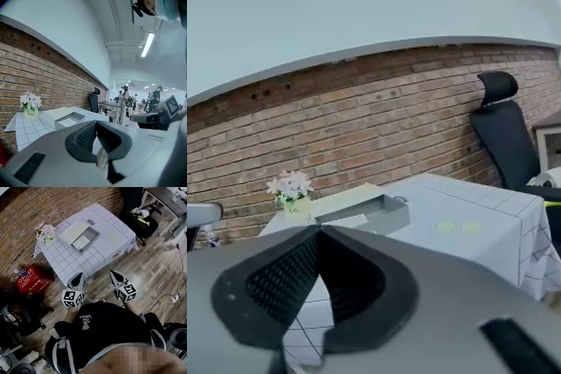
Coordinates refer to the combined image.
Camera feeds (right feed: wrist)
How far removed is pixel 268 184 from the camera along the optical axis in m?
0.602

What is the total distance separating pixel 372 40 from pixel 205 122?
3.352ft

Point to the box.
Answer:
[367, 215]

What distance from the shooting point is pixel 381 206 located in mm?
612

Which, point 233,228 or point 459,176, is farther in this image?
point 459,176

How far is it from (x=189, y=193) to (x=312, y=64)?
1052 millimetres

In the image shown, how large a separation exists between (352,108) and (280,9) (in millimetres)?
665

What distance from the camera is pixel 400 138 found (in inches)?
35.77

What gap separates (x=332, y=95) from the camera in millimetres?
765

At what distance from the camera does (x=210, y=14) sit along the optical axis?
12.71 inches

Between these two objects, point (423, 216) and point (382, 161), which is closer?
point (423, 216)

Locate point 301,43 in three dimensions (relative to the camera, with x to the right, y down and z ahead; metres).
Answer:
(-0.288, -0.646, 0.547)

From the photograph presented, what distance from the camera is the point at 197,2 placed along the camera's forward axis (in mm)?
252

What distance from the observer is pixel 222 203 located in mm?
712

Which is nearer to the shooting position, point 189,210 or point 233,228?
point 189,210

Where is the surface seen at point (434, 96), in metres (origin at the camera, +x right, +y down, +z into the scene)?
(0.373, -0.494, 0.925)

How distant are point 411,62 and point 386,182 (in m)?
0.696

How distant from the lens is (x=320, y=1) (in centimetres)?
51.8
